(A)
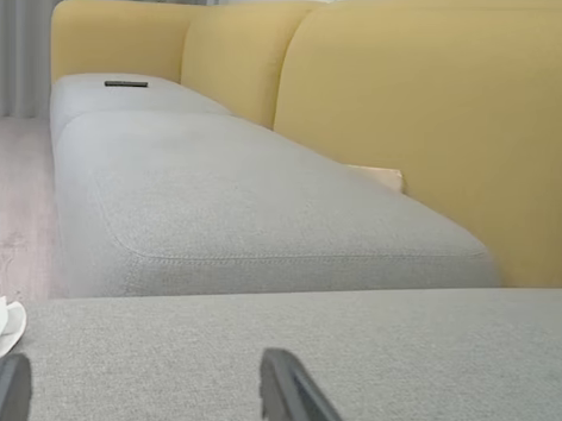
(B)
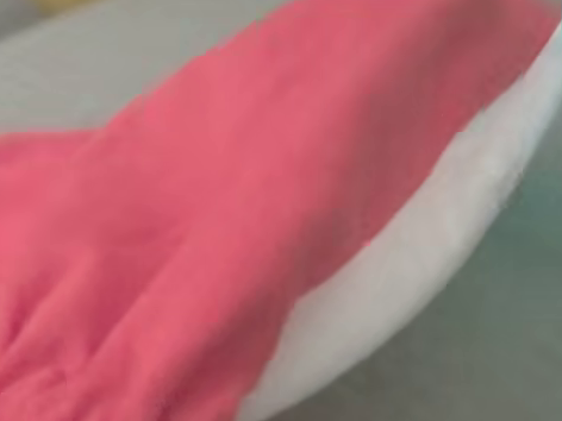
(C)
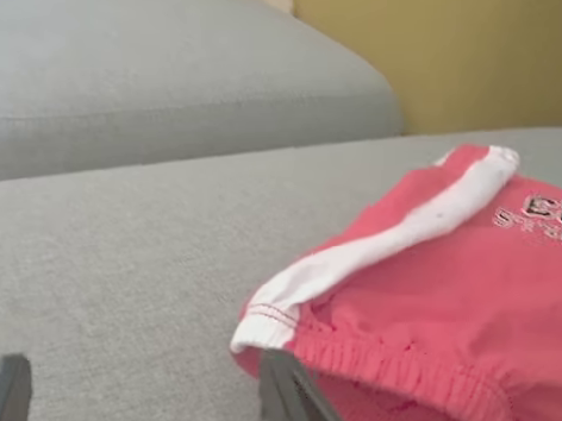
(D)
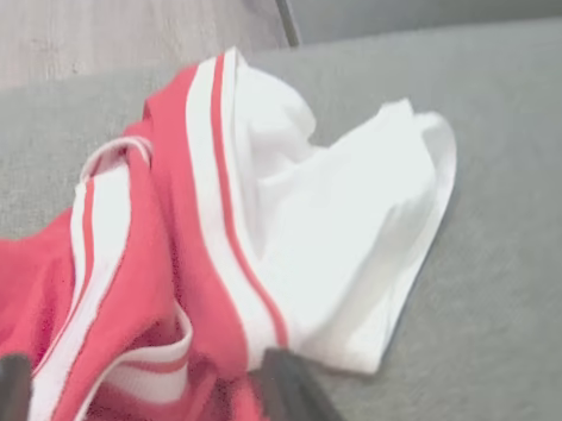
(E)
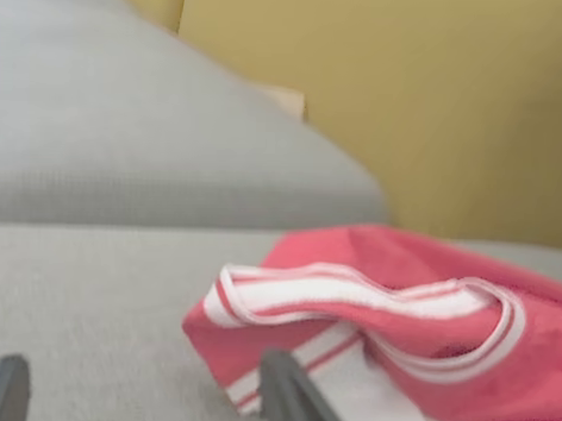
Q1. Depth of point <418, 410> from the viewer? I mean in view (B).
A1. That's 191 millimetres.

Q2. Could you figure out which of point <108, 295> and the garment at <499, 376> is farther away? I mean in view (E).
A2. Point <108, 295> is more distant.

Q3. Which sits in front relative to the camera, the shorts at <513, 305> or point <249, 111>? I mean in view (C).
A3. I'd say the shorts at <513, 305>.

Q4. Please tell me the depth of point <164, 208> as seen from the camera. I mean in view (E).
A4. It's about 642 millimetres away.

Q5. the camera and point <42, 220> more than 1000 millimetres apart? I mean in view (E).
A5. no

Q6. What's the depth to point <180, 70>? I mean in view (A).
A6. About 2968 millimetres.

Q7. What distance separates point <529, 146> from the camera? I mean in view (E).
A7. It's 794 millimetres away.

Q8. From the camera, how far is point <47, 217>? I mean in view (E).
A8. Maybe 569 millimetres.

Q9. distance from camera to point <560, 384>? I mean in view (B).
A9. The camera is 214 millimetres from point <560, 384>.

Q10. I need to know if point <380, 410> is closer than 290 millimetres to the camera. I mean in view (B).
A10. yes

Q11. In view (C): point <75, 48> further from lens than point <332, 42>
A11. no

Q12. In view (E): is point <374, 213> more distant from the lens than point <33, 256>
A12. yes

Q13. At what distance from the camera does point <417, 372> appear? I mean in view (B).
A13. I'd say 203 millimetres.

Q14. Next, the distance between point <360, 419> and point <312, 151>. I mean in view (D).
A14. 97 millimetres or so.

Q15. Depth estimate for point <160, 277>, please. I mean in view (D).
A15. Somewhere near 147 millimetres.

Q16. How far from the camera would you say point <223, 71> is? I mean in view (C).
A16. Estimated at 673 millimetres.

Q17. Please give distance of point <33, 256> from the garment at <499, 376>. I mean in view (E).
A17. They're about 262 millimetres apart.

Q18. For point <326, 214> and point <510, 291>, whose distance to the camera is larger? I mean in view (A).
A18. Point <326, 214> sits farther back.

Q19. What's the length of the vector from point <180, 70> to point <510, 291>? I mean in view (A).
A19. About 2562 millimetres, straight-line.

